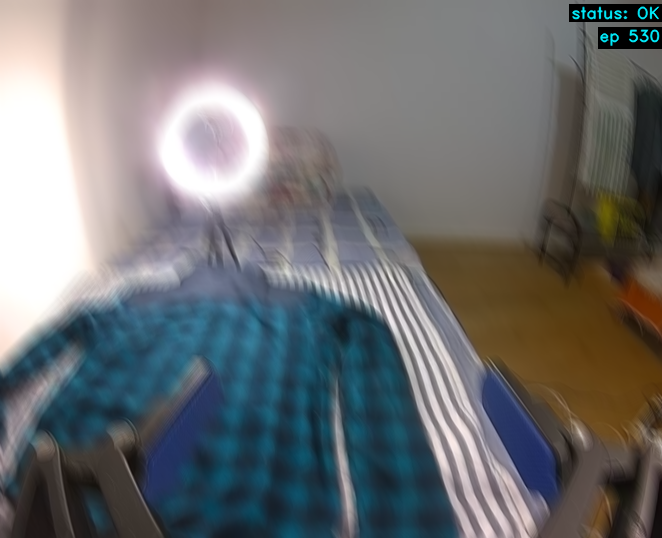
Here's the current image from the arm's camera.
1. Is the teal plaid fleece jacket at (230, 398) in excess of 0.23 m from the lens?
yes
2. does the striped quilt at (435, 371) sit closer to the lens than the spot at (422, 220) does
yes
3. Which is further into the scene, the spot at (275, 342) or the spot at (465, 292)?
the spot at (465, 292)
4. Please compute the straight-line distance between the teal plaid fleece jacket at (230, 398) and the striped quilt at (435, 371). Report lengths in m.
0.331 m
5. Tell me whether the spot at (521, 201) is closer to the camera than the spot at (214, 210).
no
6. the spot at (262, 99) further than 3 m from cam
no
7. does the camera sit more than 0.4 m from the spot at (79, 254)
yes
